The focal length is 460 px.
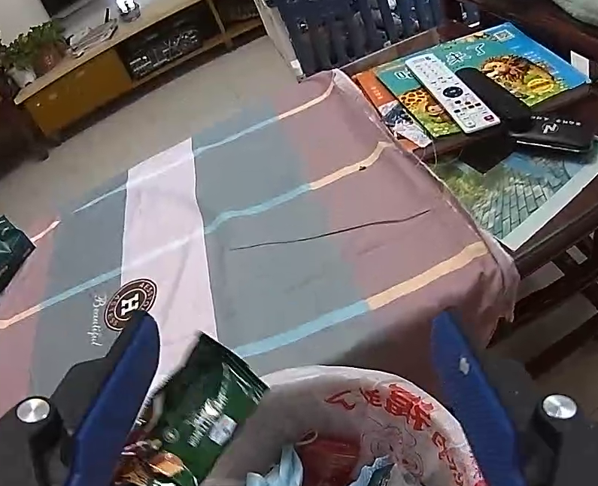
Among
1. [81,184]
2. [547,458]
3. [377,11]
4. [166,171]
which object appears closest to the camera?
[547,458]

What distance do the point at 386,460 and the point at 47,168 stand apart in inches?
96.13

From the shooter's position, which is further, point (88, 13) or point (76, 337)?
point (88, 13)

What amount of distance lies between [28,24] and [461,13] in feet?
8.53

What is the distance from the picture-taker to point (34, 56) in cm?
213.1

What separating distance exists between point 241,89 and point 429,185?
1.69 metres

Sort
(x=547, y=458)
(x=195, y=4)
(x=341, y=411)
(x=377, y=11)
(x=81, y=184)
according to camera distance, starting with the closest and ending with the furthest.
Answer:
1. (x=547, y=458)
2. (x=341, y=411)
3. (x=377, y=11)
4. (x=81, y=184)
5. (x=195, y=4)

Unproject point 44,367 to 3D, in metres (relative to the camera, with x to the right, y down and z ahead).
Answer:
(-0.325, 0.168, 0.520)

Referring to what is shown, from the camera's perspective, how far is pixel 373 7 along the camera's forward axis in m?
1.63

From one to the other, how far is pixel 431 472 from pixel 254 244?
1.056 ft

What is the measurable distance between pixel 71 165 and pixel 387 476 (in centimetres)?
225.4

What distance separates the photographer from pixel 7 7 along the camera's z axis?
215.3 centimetres

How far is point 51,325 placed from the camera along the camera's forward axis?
0.57m

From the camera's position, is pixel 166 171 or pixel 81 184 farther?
pixel 81 184

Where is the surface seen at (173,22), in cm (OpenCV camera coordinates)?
(-68.8, -117.9, 224.4)

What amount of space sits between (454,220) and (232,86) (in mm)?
1847

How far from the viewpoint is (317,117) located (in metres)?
0.69

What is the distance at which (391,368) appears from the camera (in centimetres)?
41.8

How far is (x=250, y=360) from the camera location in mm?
435

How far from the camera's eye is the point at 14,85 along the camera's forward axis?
7.261 ft

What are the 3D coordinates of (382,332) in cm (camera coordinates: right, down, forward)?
(7.5, 8.2, 41.1)

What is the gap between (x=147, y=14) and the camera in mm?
2249

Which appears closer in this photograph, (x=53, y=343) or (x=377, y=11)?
(x=53, y=343)
